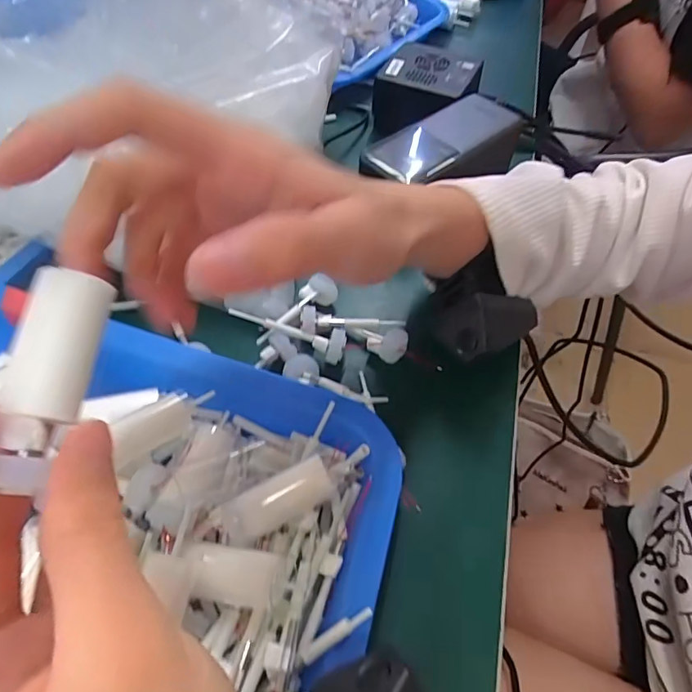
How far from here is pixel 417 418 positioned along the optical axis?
10.24 inches

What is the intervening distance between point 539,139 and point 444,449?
30.9 cm

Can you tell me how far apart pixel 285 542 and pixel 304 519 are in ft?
0.043

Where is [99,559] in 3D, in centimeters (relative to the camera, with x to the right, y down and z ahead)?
(-5.7, 4.9, 11.1)

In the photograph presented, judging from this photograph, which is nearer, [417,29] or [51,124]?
[51,124]

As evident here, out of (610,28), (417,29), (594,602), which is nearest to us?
(594,602)

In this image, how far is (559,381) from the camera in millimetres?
887

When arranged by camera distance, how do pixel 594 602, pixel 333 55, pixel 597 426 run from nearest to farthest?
pixel 333 55, pixel 594 602, pixel 597 426

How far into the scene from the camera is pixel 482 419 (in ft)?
0.845

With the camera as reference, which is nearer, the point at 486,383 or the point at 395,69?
the point at 486,383

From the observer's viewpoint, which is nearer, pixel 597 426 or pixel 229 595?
pixel 229 595

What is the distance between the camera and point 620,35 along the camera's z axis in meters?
0.556

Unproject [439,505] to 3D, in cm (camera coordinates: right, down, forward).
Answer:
(4.9, 8.3, 24.7)

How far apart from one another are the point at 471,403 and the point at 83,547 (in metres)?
0.199

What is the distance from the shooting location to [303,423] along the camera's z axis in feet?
0.796

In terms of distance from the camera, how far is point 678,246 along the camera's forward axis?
262 millimetres

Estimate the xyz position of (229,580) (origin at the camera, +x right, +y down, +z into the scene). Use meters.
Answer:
(-0.046, 0.092, 0.188)

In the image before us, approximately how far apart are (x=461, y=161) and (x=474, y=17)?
34.3cm

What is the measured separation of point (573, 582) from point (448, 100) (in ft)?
1.333

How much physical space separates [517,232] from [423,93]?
215mm

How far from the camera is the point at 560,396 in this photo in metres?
0.899

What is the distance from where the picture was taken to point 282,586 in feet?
0.615

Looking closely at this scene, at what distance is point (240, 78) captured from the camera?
46.1 centimetres
